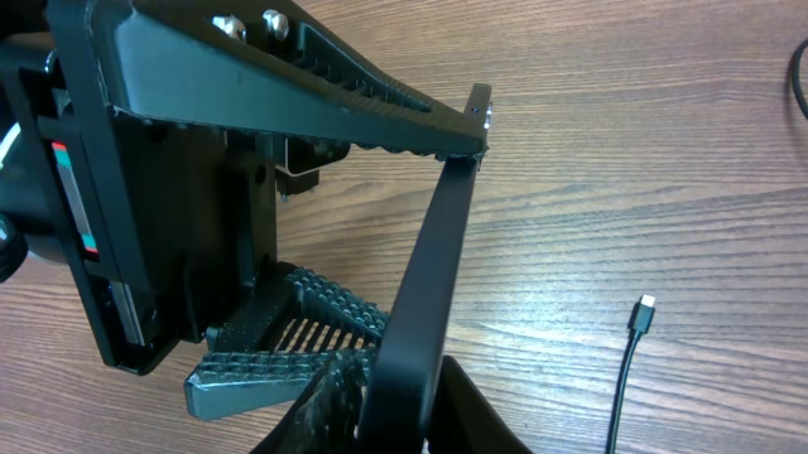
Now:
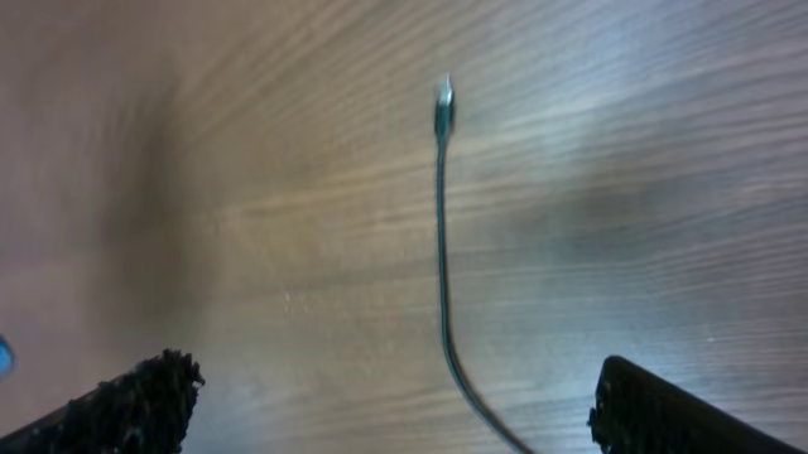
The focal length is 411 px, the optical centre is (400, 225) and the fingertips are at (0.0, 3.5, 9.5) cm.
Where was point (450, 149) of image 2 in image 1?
[639, 344]
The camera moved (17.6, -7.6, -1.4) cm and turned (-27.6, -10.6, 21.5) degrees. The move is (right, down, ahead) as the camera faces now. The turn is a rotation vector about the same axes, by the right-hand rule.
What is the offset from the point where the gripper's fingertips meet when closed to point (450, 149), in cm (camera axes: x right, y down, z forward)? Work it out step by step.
Same point in image 1: (639, 344)
Lens distortion: small
Corrected for the turn = (639, 344) rotated by (27.6, 10.6, -21.5) degrees = (758, 17)
Disparity in x = 758 − 450 = 308 px
Pixels from centre = 758 − 400 = 358 px
Depth = (focal length × move right − pixels from centre × move ahead) / disparity = (411 × 17.6 − 358 × (-1.4)) / 308 = (7233.6 − (-501.2)) / 308 = 7734.8 / 308 = 25.1 cm
Right of the camera = (x − centre x) × depth / focal length = (450 − 400) × 25.1 / 411 = 3.1 cm
Down from the camera = (y − centre y) × depth / focal length = (149 − 225) × 25.1 / 411 = -4.6 cm
Offset = (right, down, depth) − fingertips = (3.1, -4.6, 25.1) − (0.0, 3.5, 9.5) = (3.1, -8.1, 15.6) cm
Would the fingertips close on that exact spot? no
